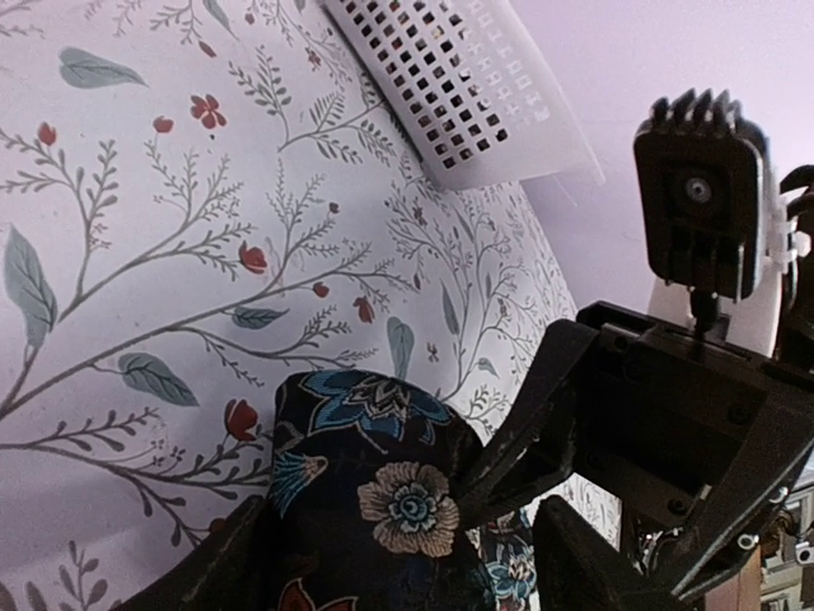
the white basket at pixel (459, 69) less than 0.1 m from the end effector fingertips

No.

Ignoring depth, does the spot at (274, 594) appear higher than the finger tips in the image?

No.

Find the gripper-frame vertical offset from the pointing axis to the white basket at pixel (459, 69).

Up by 0.110 m.

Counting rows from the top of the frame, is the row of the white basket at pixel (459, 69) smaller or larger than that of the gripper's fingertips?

Smaller.

